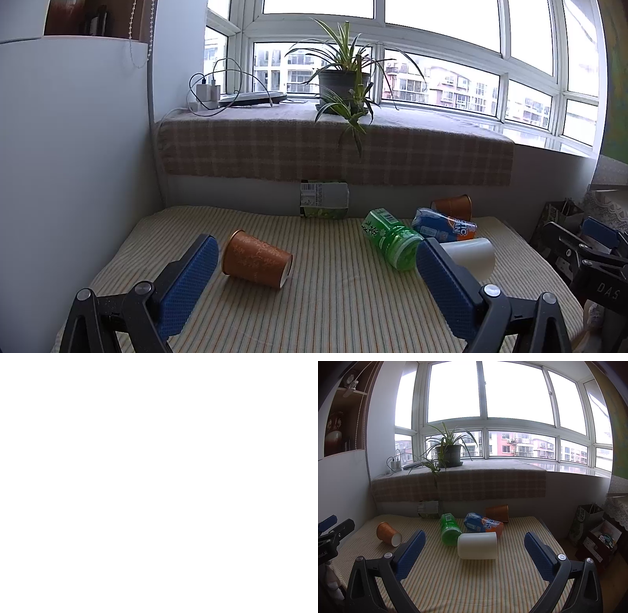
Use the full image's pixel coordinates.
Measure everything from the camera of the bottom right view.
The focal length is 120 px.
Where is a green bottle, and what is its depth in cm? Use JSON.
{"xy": [449, 529], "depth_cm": 32.5}
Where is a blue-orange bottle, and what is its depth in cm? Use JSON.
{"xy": [482, 525], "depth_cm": 36.0}
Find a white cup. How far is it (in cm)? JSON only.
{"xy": [477, 545], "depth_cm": 26.6}
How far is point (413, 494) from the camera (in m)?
0.52
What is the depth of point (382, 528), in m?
0.31
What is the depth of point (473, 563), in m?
0.28
